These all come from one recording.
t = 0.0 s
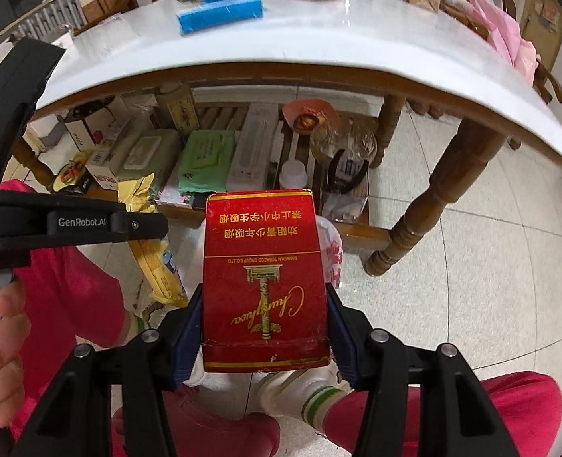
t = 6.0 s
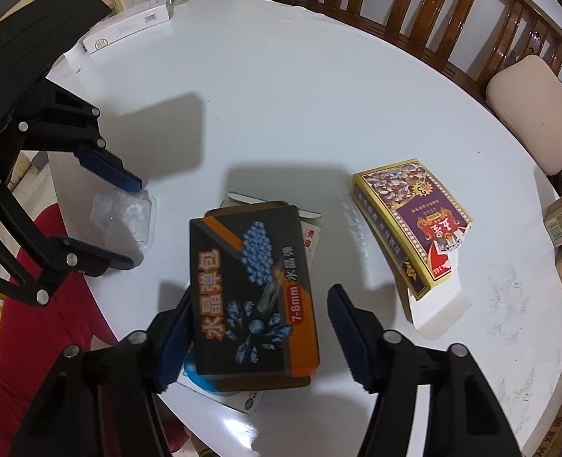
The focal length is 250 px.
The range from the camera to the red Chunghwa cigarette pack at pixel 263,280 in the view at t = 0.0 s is 10.4 centimetres.
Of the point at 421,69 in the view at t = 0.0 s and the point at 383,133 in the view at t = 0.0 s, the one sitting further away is the point at 383,133 in the view at t = 0.0 s.
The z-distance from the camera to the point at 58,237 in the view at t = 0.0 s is 5.7 centimetres.
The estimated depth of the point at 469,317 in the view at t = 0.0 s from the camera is 49.4 centimetres.
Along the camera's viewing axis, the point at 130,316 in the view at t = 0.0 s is 33.3 centimetres out.
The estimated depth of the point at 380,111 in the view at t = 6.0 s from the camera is 20.3 centimetres.
